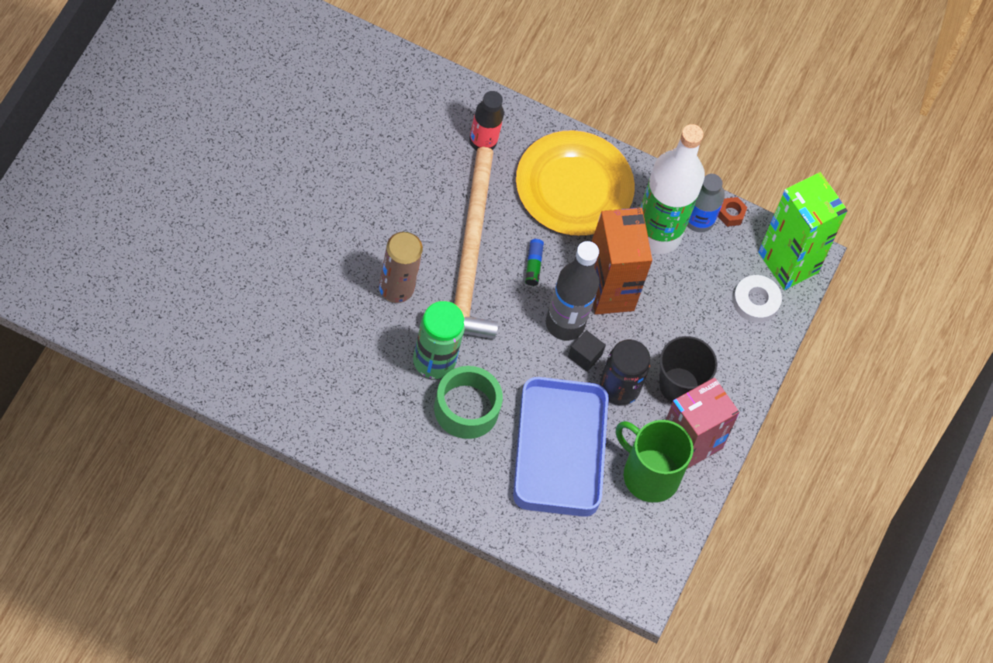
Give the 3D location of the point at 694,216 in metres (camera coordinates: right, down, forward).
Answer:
(0.300, -0.174, 4.716)

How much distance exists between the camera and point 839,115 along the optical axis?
19.066ft

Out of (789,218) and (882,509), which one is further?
(882,509)

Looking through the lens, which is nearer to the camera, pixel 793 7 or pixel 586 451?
pixel 586 451

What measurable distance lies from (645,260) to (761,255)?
0.283 metres

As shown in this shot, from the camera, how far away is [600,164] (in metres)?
4.778

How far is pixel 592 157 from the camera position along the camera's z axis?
478.1cm

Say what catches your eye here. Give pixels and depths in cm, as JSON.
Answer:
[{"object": "jar", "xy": [439, 339], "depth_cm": 447.3}]

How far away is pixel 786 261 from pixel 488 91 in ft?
1.683

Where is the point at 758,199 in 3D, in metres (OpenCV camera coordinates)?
(0.479, -0.242, 5.710)

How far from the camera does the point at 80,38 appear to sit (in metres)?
4.708

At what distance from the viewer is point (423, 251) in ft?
15.357

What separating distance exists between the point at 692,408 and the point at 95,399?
1.325 meters

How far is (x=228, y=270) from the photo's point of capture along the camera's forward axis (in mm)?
4627

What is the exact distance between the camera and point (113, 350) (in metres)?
4.547

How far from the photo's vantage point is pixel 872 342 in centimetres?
560.7

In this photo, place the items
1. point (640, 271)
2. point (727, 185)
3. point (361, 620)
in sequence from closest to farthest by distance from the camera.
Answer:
point (640, 271) < point (361, 620) < point (727, 185)

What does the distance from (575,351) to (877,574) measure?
79.9cm
